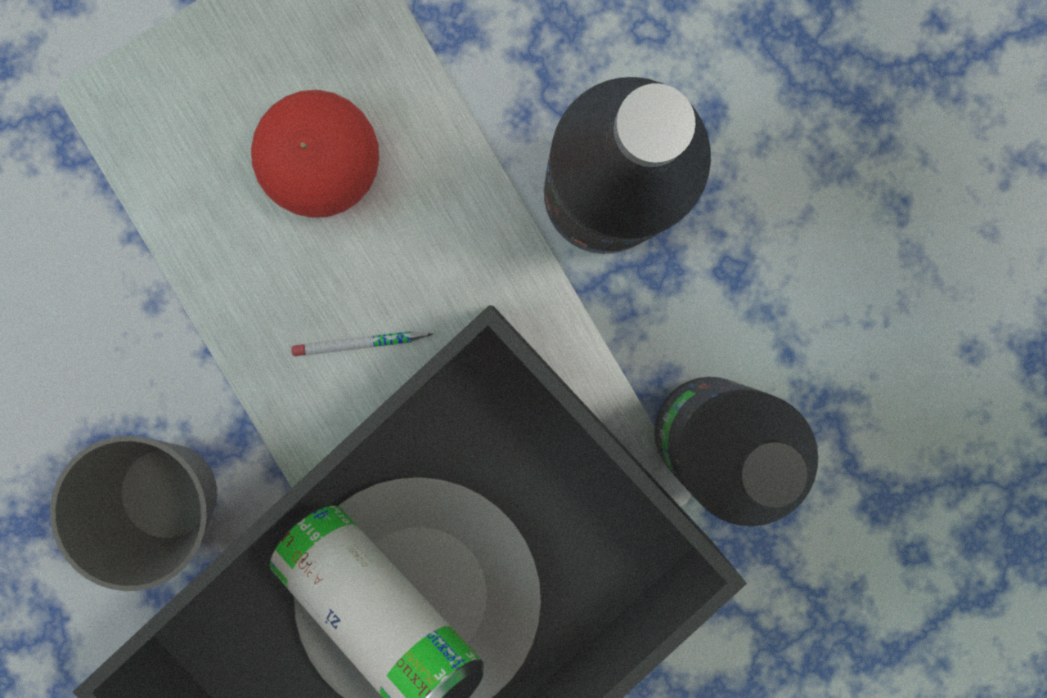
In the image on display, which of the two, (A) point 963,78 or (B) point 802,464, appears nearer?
(B) point 802,464

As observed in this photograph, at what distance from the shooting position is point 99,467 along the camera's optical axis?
756 mm

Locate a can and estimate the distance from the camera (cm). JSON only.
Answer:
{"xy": [372, 609], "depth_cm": 70.8}

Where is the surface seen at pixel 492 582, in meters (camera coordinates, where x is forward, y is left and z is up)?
(0.794, 0.019, -0.143)

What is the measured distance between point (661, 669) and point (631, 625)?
6.6cm

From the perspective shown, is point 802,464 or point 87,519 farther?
point 87,519

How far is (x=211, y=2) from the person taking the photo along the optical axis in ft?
2.596

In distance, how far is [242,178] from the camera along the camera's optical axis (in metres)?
0.795

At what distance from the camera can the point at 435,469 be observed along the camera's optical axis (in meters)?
0.798

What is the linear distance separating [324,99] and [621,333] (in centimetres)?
22.8

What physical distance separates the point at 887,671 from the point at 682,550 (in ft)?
0.492

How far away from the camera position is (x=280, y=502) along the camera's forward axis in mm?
681

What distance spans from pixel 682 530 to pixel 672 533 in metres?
0.119

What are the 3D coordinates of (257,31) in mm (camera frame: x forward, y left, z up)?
(792, 163, 194)

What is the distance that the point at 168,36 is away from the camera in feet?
2.598

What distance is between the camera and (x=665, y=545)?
0.799 m

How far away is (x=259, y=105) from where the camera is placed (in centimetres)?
79.3
